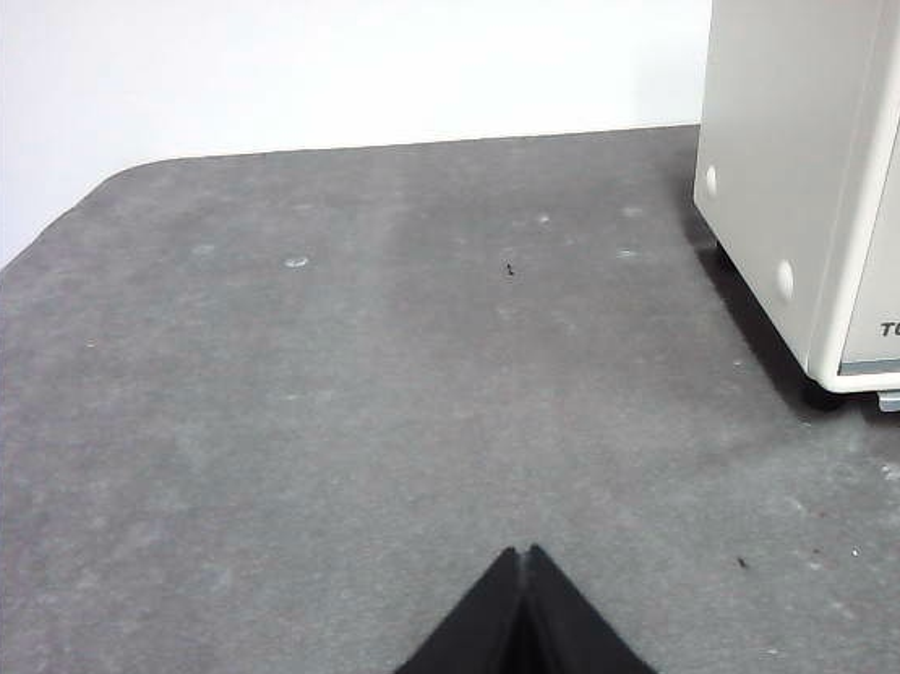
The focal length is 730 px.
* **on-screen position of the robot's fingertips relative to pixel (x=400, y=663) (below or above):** above
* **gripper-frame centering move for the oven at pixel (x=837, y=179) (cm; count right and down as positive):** (11.3, -4.9)
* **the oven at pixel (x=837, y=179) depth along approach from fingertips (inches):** 6.9
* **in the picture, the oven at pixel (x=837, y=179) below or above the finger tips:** above
